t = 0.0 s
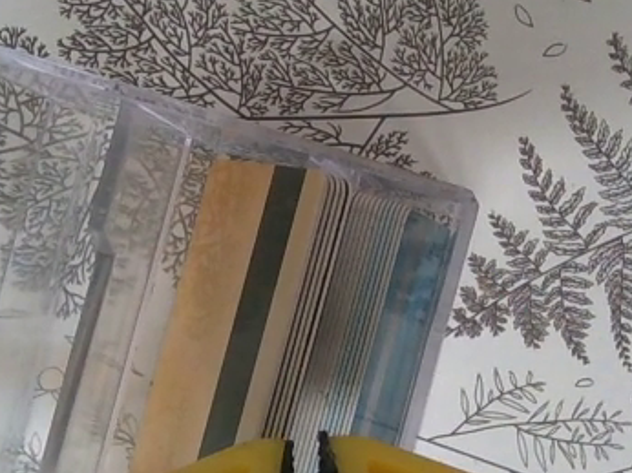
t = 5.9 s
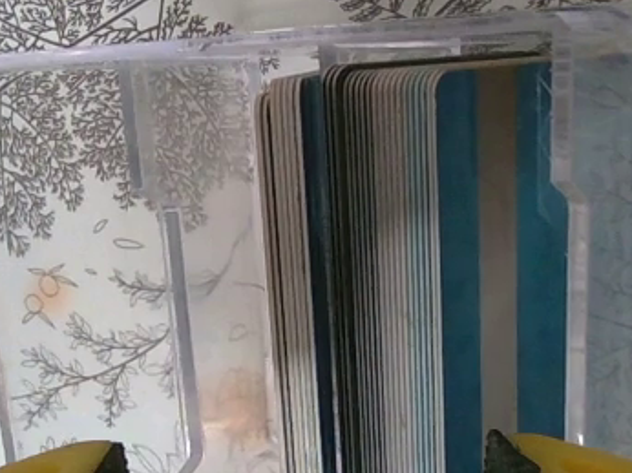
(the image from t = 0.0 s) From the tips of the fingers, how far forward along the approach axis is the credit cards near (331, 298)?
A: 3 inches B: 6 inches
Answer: A
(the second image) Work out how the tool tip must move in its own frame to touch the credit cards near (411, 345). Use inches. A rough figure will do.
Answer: Right: 1 inch, up: 0 inches, forward: 1 inch
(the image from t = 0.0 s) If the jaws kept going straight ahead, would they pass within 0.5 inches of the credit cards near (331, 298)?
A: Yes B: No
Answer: B
